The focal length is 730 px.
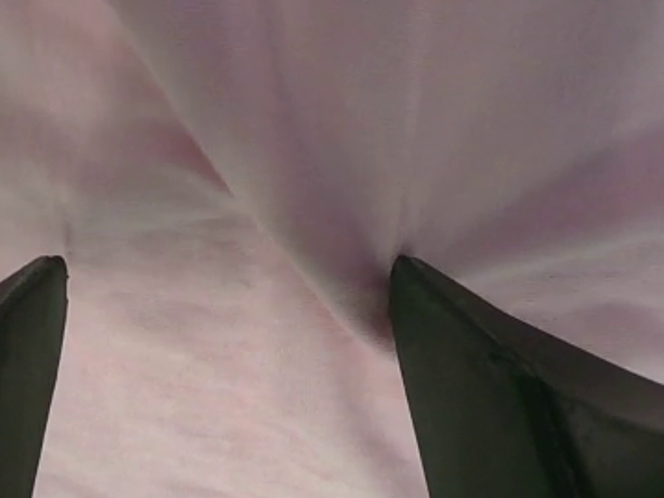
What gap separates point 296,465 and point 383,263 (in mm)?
70

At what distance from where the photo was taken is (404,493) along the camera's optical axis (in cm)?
19.9

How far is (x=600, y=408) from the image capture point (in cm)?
8.0

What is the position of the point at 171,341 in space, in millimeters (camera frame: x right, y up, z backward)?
(-37, -21, -167)

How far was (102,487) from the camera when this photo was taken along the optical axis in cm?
20.2

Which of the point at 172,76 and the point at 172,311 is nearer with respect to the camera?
the point at 172,76

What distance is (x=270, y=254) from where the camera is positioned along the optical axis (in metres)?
0.151

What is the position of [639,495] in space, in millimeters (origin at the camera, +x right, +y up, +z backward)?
(25, -20, -66)

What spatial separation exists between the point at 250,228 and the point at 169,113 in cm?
3.0

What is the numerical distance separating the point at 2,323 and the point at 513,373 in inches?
2.85

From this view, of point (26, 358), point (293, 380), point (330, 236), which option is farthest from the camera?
point (293, 380)

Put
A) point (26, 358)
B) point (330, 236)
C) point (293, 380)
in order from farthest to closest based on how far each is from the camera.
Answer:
1. point (293, 380)
2. point (330, 236)
3. point (26, 358)

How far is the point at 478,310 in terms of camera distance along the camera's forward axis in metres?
0.117

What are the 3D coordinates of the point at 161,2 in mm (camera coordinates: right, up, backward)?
(-29, 42, -118)

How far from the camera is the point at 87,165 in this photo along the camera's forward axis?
0.138 meters

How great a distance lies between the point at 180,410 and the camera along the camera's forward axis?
18.2 cm

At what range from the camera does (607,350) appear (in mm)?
166

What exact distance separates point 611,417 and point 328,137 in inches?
2.90

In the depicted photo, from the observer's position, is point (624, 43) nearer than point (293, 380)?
Yes

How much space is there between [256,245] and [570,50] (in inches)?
2.72

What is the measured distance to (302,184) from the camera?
139mm

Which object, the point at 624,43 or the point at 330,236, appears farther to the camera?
the point at 330,236

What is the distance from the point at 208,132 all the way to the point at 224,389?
0.233 ft
